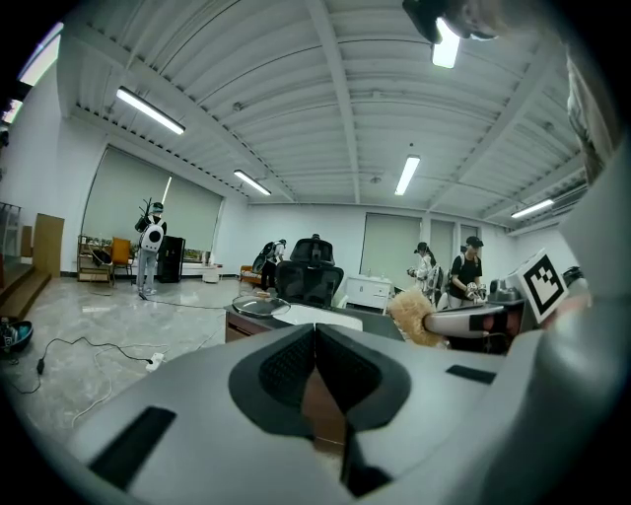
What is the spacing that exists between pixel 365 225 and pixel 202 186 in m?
4.72

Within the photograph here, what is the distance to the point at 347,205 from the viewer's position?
4.09m

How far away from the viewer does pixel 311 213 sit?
14.273ft

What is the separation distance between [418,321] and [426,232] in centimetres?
442.3

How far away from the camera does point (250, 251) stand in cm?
473.5

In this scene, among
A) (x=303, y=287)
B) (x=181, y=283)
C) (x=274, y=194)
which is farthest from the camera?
(x=274, y=194)

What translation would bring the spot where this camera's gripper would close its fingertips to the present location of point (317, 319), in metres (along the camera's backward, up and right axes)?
(-0.598, -0.287, 0.008)

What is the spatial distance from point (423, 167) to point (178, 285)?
17.957ft

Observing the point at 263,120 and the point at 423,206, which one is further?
the point at 423,206

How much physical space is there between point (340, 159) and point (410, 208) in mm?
2384

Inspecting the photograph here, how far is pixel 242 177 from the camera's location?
2724mm

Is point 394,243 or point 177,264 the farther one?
point 394,243

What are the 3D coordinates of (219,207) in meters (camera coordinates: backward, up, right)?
(-4.151, 1.404, -3.032)

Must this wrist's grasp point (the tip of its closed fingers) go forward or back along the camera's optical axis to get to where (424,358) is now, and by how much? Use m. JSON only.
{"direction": "back", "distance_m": 0.057}

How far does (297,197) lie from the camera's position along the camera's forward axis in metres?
4.40

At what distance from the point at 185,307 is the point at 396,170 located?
4351 millimetres

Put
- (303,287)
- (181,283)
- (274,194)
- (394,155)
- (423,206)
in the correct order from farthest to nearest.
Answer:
(274,194) → (423,206) → (181,283) → (394,155) → (303,287)

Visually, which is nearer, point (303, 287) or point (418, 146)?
point (303, 287)

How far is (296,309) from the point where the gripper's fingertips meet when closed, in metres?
0.75

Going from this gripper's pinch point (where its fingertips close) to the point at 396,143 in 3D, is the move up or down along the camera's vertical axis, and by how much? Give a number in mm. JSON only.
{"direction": "up", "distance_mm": 1679}

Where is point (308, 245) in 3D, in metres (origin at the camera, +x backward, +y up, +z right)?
(-1.097, 0.049, -0.049)

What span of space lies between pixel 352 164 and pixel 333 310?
7.815ft

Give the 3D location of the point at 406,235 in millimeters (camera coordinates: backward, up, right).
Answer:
(-3675, 451, 2517)

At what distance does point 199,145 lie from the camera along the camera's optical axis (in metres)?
2.16

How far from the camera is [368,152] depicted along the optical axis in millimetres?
2123

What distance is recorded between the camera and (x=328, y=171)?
2.91 m

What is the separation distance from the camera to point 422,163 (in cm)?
200.6
